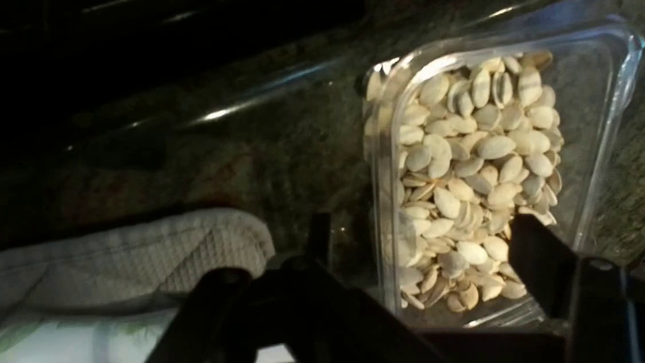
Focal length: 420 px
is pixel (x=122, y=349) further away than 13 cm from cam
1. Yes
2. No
1.
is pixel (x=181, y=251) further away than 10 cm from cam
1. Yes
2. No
1.
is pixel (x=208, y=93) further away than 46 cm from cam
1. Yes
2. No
2.
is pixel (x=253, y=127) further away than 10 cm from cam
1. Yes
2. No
1.
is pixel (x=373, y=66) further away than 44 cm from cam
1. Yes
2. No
2.
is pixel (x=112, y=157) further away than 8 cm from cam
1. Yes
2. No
1.
